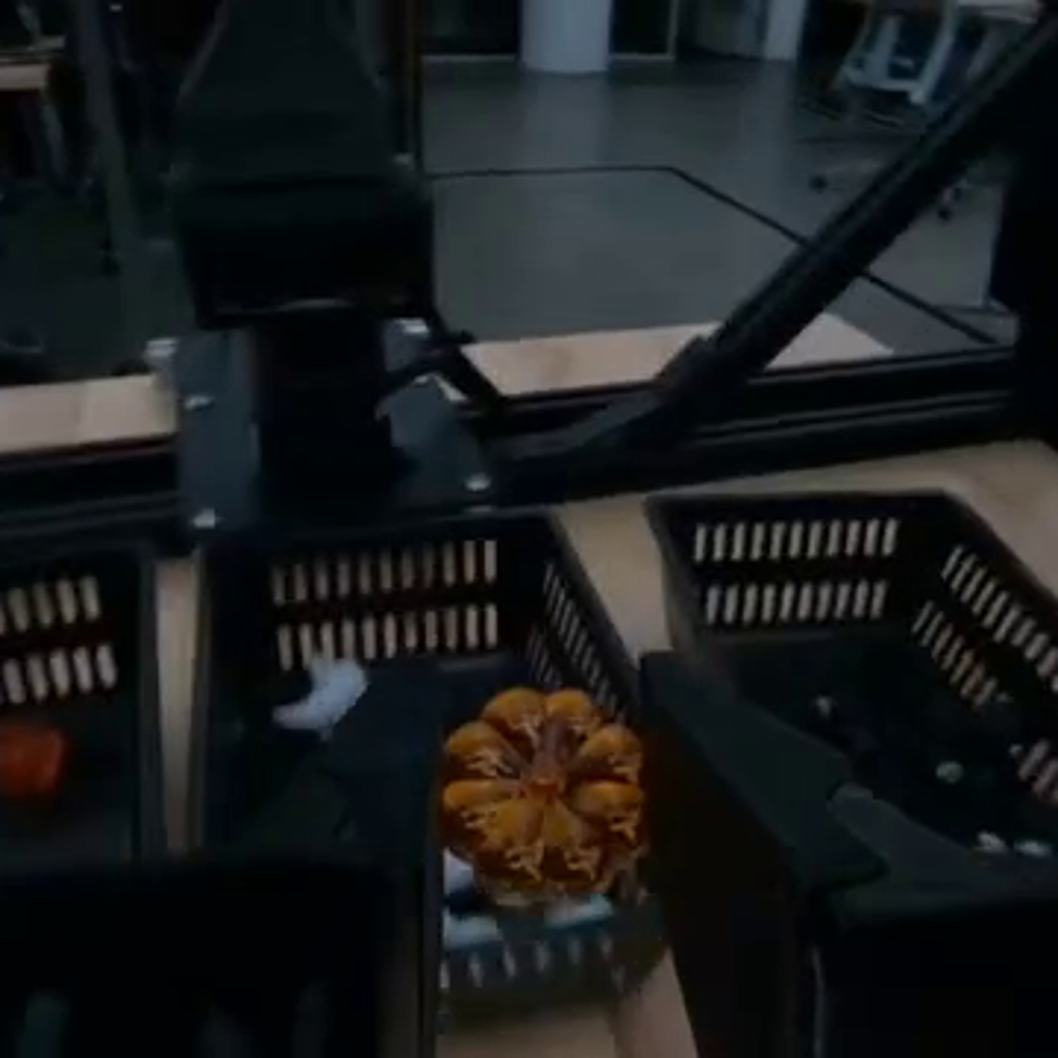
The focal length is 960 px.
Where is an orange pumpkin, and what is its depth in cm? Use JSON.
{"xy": [539, 797], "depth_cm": 9.9}
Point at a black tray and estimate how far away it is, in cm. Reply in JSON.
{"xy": [454, 603], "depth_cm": 31.8}
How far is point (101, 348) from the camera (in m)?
2.020
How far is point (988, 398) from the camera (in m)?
0.483
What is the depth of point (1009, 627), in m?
0.296
